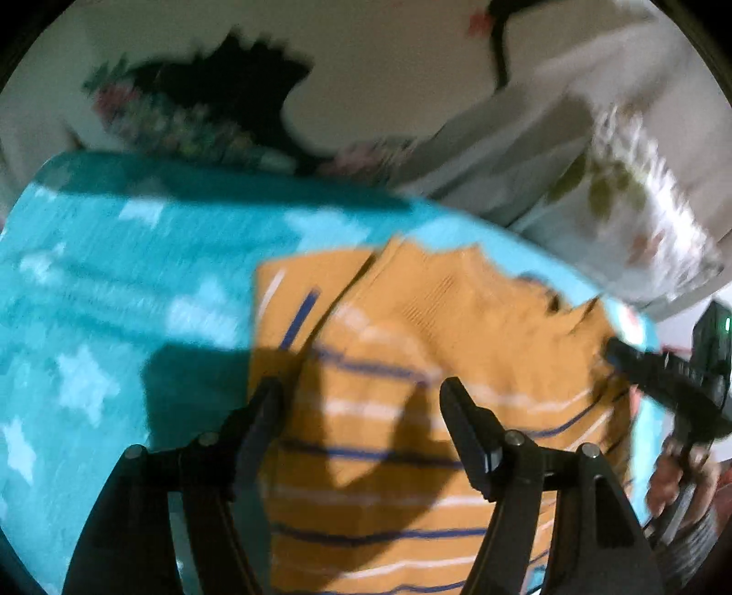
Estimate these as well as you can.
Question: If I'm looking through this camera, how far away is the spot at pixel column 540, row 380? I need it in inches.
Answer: I'd say 6.6 inches.

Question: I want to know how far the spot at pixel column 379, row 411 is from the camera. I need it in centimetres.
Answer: Depth: 13.1 centimetres.

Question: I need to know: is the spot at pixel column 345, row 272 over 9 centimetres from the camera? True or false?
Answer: true

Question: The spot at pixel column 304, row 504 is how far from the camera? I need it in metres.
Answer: About 0.101 metres.

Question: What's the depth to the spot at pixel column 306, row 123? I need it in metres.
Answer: The camera is 0.133 metres from the spot at pixel column 306, row 123.

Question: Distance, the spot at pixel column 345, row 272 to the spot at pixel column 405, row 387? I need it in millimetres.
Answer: ~75 millimetres

